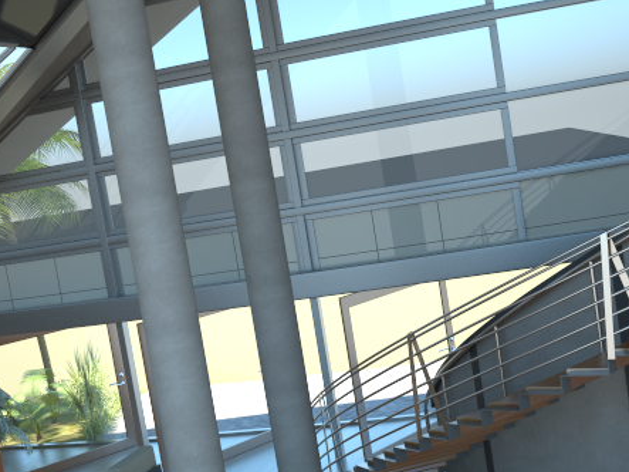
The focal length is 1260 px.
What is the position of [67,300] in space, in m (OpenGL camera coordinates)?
(-3.11, -0.81, -15.71)

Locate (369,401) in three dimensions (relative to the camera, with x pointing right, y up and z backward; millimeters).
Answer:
(632, -1892, -14331)

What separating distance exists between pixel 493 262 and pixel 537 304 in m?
3.94

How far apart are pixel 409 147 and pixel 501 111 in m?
1.08

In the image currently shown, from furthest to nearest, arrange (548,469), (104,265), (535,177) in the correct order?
(104,265)
(535,177)
(548,469)

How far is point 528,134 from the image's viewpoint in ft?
46.0

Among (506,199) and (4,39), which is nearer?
(4,39)

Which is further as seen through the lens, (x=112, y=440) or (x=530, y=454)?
(x=112, y=440)

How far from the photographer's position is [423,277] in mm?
14073

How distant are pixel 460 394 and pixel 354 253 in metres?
3.60

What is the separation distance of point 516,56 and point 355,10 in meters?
1.85

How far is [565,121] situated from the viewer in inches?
549

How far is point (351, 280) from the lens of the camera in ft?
46.8

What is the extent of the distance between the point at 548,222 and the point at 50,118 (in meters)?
6.15

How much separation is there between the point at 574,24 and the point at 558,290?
4.95 m

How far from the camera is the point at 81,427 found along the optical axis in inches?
664

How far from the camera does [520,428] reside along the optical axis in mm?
10398

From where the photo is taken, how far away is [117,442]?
1725 centimetres

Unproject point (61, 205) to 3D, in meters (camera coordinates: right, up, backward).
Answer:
(-3.14, 0.38, -15.58)

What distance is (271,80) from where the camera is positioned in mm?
14540

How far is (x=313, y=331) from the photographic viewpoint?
26329 mm

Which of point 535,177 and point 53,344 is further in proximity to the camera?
point 53,344

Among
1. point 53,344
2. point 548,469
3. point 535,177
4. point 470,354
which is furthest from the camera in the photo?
point 53,344
